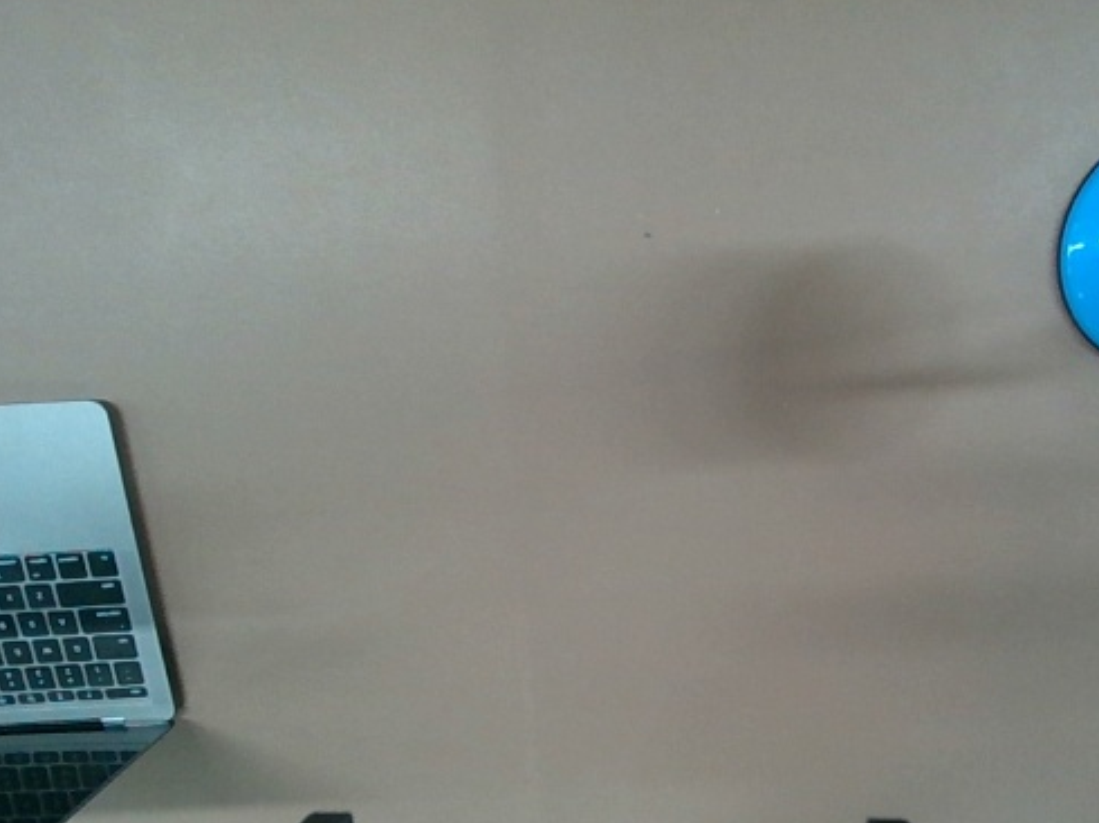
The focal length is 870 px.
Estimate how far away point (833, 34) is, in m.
0.475
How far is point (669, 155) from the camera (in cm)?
49.0
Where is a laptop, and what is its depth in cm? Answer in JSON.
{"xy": [63, 691], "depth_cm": 55.9}
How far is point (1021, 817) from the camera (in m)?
0.607
